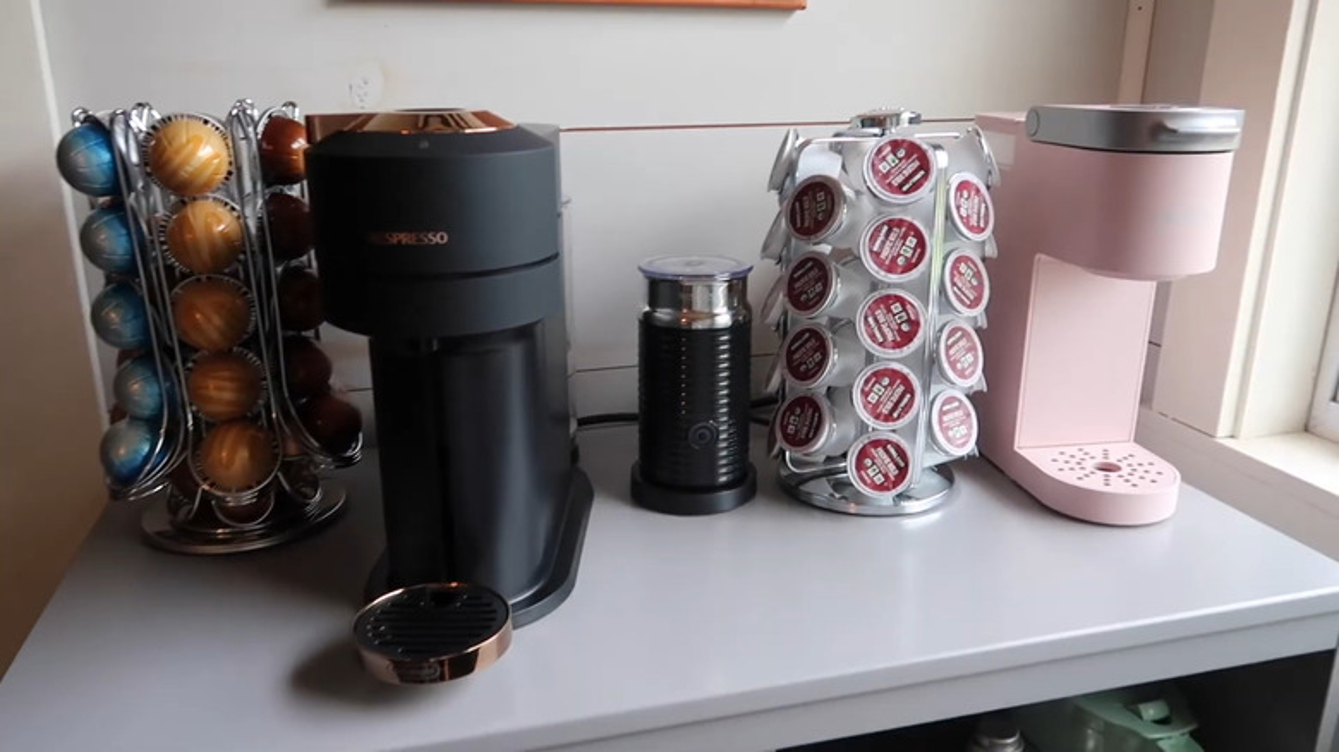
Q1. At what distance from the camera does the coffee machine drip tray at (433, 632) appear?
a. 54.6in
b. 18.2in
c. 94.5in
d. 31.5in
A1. d.

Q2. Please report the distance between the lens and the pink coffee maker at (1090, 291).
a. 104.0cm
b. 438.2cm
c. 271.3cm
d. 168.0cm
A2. a.

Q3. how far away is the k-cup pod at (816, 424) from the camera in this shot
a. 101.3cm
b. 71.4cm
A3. a.

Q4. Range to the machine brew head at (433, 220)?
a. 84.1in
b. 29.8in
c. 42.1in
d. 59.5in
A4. b.

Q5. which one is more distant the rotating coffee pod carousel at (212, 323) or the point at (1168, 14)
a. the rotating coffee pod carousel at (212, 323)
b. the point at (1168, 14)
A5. b.

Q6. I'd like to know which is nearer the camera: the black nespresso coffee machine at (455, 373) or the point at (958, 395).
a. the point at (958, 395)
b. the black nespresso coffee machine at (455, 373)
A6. b.

